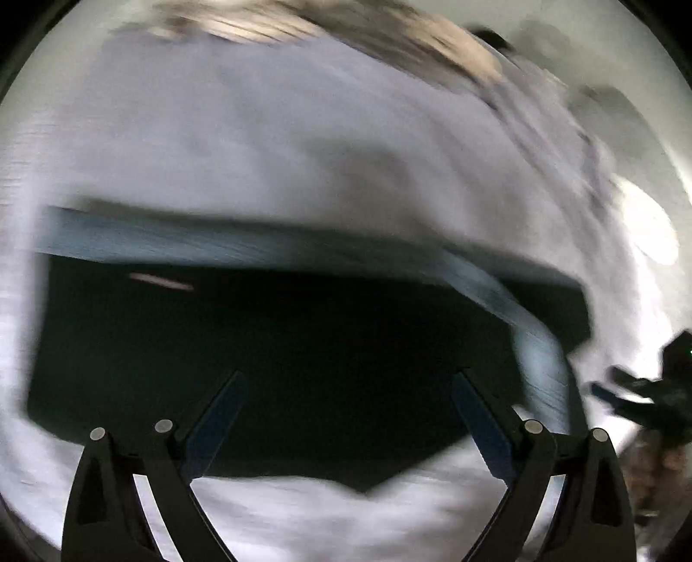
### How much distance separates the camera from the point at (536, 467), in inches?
The point at (536, 467) has a depth from the camera of 1.8 inches.

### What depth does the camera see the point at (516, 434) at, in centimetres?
The point at (516, 434) lies at roughly 6.3 centimetres from the camera.

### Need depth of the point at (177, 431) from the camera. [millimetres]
Measured from the camera, the point at (177, 431) is 63 millimetres away.

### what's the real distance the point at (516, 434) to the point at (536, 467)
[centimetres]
The segment joining the point at (516, 434) and the point at (536, 467) has a length of 1.8 centimetres.

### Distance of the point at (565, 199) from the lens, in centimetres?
The point at (565, 199) is at a depth of 40.4 centimetres.

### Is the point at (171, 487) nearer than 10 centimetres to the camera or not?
Yes

